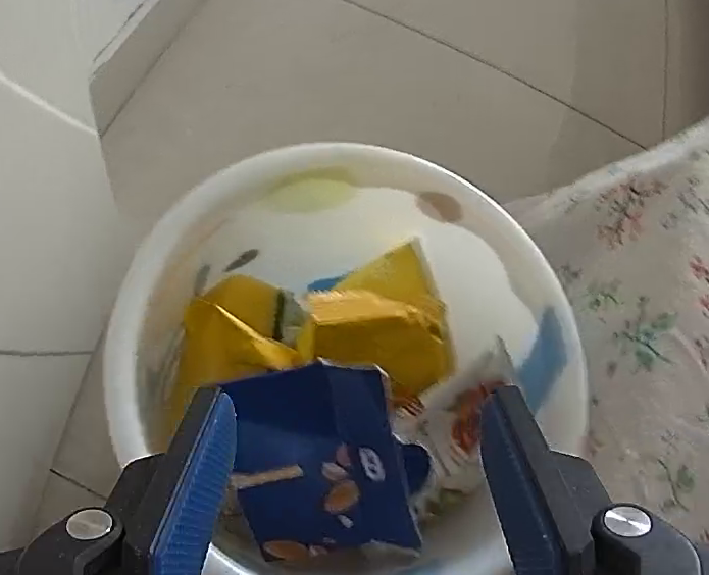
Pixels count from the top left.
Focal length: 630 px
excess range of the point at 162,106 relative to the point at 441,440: 34.9 cm
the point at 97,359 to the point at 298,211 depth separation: 21.6 cm
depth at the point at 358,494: 24.0 cm
